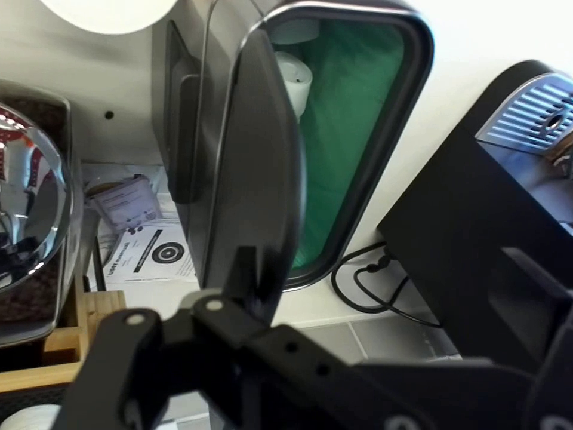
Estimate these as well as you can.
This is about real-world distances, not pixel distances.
The point at 7,180 and the point at 529,87 are 606 mm apart.
From the look of it, the point at 483,207 is 604 mm from the camera.
Relative to the camera, the point at 167,248 sits at a depth of 568 mm.
The point at 470,267 sits 615 mm from the camera.
